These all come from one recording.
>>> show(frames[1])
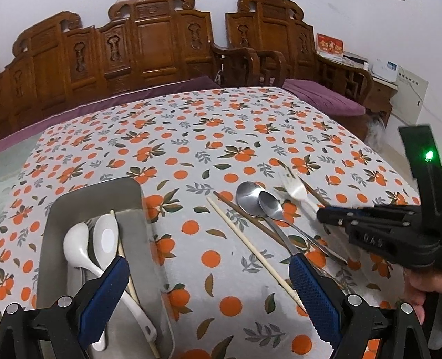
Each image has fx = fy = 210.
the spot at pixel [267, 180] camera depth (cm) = 31.4
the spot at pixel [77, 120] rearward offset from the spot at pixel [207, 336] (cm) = 38.0
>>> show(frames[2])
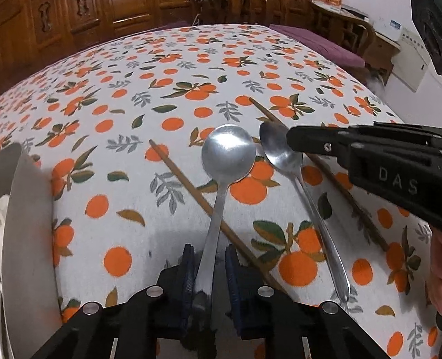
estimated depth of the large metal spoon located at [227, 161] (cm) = 16.5
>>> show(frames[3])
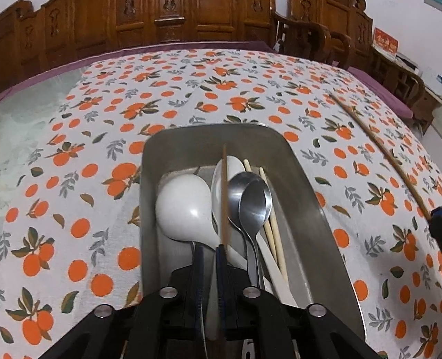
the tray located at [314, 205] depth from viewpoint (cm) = 14.4
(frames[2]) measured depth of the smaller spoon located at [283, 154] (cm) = 16.0
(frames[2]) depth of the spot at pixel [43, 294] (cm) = 8.2
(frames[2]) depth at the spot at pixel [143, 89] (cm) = 24.4
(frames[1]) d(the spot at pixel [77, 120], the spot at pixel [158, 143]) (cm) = 37.1
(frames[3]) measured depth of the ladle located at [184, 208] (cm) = 15.2
